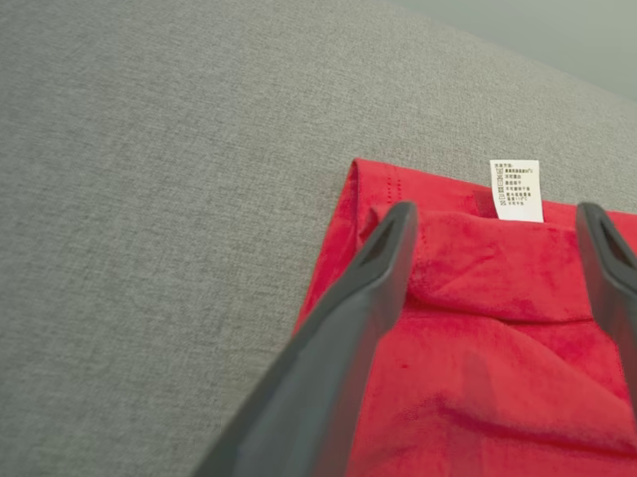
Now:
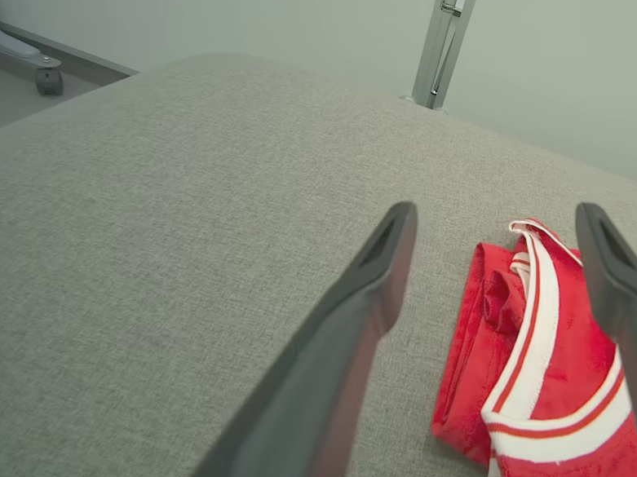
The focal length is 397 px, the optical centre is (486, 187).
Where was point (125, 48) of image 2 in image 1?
out of view
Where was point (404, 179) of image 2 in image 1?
[241, 61]
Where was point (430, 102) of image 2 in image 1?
out of view
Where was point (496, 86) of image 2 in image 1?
out of view
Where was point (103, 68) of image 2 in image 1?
out of view
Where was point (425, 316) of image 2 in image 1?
[252, 282]
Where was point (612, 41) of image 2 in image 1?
out of view
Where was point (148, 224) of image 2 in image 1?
out of view
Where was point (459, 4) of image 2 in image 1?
out of view
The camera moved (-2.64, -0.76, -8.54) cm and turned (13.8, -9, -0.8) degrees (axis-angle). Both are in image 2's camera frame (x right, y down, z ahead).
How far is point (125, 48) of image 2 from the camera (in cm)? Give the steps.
In image 1: out of view, so can't triangulate
Depth by eye ≈ 75.7 cm
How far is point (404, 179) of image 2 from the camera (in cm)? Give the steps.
In image 1: (241, 61)
Lens distortion: small
Corrected for the turn = (241, 61) rotated by (-13.8, 9, 0.8) degrees = (329, 164)
Shift in x = 329 - 404 = -75 px
Pixels from centre = 329 - 486 = -157 px
Depth = (focal length × move right - pixels from centre × move ahead) / shift = (397 × (-2.64) - (-157) × (-8.54)) / (-75) = (-1048.08 - 1340.78) / (-75) = -2388.86 / (-75) = 31.9 cm
